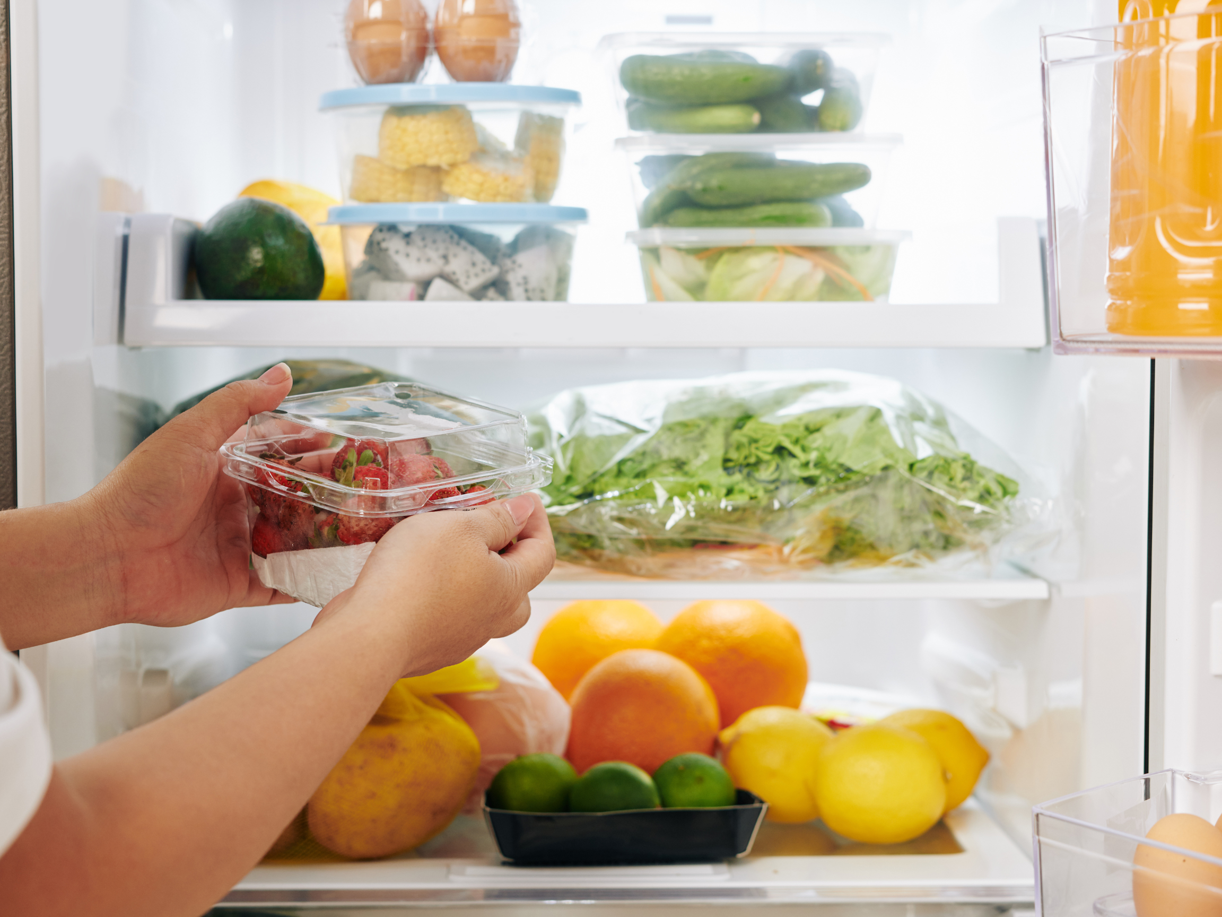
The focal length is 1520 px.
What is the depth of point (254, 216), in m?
0.843
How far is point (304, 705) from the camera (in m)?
0.546
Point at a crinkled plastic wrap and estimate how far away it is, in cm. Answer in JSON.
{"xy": [775, 477], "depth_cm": 87.4}
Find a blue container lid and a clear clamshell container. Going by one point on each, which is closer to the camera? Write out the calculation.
Blue container lid: at (453, 214), depth ≈ 84.6 cm
Clear clamshell container: at (368, 476), depth ≈ 65.5 cm
Compare the depths: 65.5 < 84.6
Closer to the camera: clear clamshell container
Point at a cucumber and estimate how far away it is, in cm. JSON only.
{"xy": [776, 182], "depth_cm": 86.1}
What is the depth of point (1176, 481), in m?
0.750
